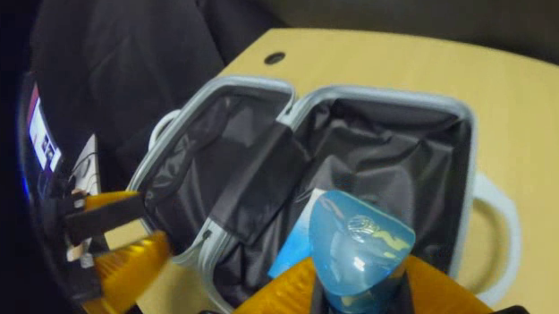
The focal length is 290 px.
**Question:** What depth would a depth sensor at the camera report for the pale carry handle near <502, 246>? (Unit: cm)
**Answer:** 22.7

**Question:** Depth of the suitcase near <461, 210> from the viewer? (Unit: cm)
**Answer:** 22.0

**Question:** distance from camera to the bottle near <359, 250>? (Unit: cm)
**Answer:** 9.6

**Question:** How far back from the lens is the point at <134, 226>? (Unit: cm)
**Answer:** 48.9

